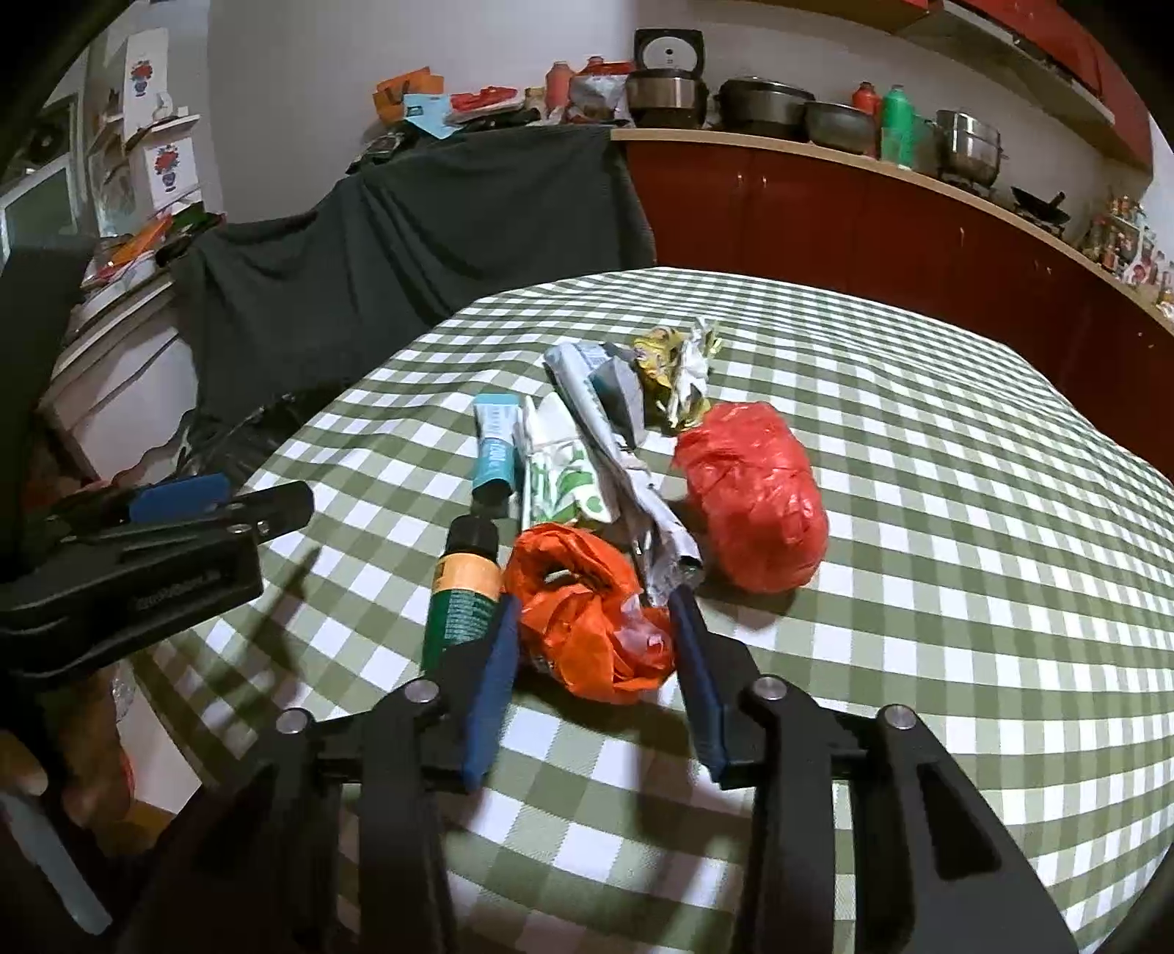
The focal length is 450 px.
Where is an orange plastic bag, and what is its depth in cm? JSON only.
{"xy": [609, 647], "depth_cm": 10.7}
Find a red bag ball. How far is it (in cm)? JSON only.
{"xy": [748, 472], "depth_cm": 13.6}
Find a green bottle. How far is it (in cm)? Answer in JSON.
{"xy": [467, 584], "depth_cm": 13.2}
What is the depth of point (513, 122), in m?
1.047
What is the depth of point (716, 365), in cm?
26.4
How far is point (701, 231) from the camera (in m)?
1.120
